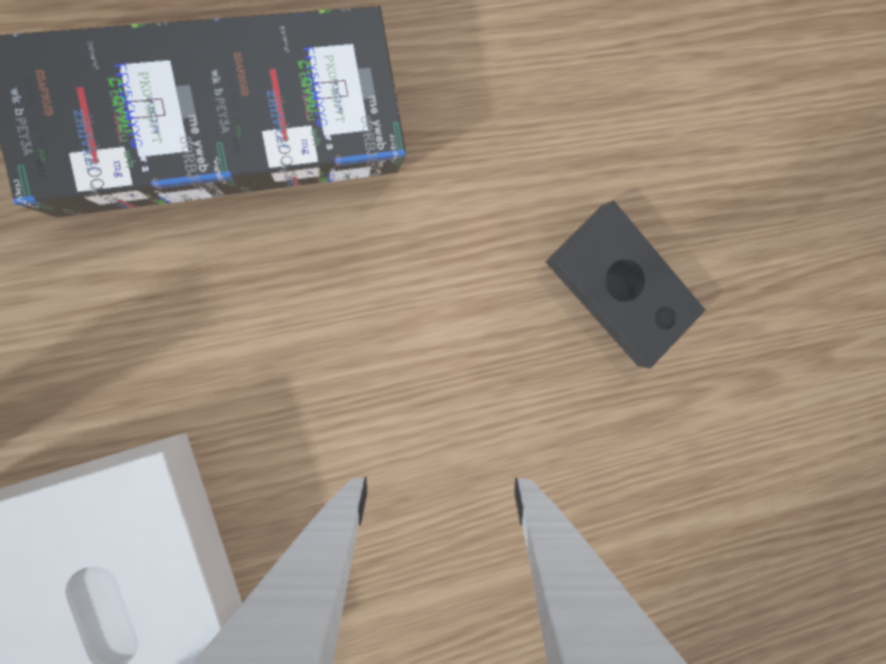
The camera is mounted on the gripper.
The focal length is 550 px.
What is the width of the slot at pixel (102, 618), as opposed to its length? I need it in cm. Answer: 1.8
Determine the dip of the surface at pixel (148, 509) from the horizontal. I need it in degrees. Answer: 0
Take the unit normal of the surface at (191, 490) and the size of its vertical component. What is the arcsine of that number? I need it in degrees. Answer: 0
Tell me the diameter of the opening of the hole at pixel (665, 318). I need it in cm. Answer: 1.1
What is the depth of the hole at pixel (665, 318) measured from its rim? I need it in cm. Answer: 0.4
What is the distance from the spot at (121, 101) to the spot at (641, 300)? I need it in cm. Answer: 22.7
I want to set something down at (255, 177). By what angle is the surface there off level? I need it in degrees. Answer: 88
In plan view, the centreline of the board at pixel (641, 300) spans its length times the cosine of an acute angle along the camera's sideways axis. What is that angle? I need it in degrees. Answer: 46
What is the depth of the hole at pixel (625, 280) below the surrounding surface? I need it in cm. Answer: 0.9
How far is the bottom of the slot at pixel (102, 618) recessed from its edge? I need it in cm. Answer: 0.4
